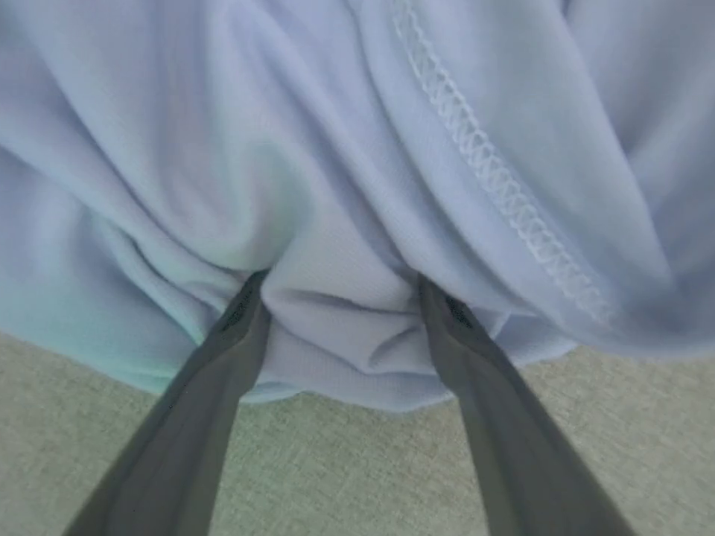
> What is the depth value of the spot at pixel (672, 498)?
11.2 centimetres
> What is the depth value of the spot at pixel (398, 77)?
8.0 centimetres
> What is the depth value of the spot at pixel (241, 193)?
8.4 centimetres
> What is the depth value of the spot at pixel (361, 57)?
8.1 centimetres
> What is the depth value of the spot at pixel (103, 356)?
9.2 centimetres
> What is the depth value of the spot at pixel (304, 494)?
10.5 centimetres
